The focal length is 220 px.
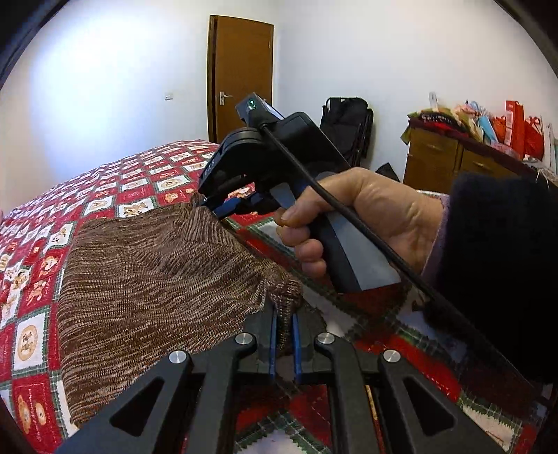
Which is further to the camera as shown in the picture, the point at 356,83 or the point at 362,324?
the point at 356,83

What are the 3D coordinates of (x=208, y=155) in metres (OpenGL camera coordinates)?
(-0.204, 0.236, -0.551)

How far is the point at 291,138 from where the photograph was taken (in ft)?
0.403

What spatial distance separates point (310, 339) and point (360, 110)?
1.968 meters

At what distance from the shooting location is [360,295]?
6.50 inches

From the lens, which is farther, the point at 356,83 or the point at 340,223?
the point at 356,83

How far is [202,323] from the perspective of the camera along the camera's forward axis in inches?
5.01

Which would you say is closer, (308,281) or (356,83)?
(308,281)

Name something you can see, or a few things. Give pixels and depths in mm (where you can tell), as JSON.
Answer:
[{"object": "brown marled knit garment", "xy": [153, 279], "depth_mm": 154}, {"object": "red-and-white patchwork quilt", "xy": [31, 244]}]

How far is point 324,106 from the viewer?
176.8cm

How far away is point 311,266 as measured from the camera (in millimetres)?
143

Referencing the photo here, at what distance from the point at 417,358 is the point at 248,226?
8.49 inches

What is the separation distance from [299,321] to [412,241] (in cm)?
8.9

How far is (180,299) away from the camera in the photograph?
14.1 cm

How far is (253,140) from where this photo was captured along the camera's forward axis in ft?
0.412

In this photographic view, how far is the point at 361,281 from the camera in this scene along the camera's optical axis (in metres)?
0.118

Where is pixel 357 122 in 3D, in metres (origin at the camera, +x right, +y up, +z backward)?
(0.669, 1.005, -1.561)

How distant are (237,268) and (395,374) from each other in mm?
133
